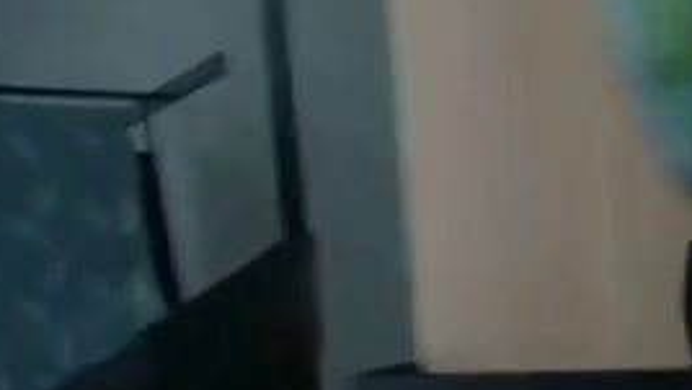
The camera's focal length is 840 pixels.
Say which is nearer to the lens: the surface at 256,210 or the surface at 522,94.
The surface at 522,94.
Compute the norm of the vector from the surface at 373,308 to the surface at 262,373.
About 150.2 centimetres.
does the surface at 543,11 exceed 40 centimetres in distance from the camera
No.
For the log: distance between the surface at 130,280 and the surface at 543,11?
About 164.0 centimetres.
Which one is closer to the lens, the surface at 373,308 or the surface at 460,277, in this image?
The surface at 460,277.
what is distance of the surface at 130,280 to the camera
About 176.9 centimetres.
For this image, determine the depth of the surface at 262,373.
About 8.1 centimetres.
